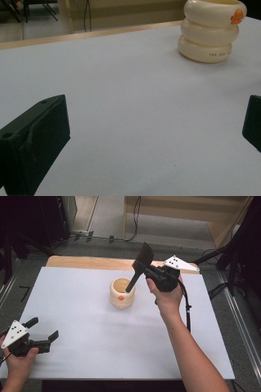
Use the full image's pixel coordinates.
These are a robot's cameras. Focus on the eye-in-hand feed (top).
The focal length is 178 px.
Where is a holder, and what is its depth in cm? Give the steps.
Location: (212, 33)
Edges: (181, 24), (237, 34)
Span in pixels = √((237 − 181)² + (34 − 24)²) = 57 px
Actual span ≈ 9.8 cm
Distance from the camera = focal length × actual span / span in pixels = 178 × 9.8 / 57 = 30.6 cm
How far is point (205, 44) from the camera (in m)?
0.309
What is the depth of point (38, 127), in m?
0.066
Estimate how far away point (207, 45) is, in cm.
30.8
